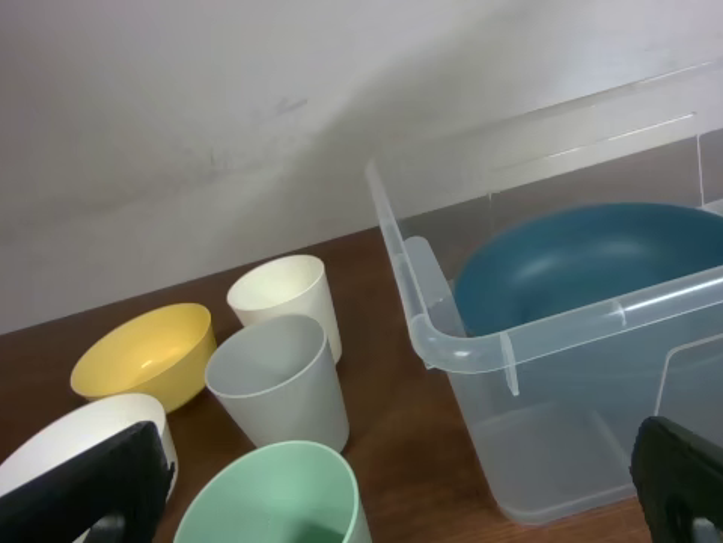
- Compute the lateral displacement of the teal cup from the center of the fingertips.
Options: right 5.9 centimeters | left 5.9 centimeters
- left 5.9 centimeters
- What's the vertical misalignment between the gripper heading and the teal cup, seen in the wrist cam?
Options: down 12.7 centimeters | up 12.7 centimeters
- down 12.7 centimeters
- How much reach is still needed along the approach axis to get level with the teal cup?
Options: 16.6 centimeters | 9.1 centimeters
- 9.1 centimeters
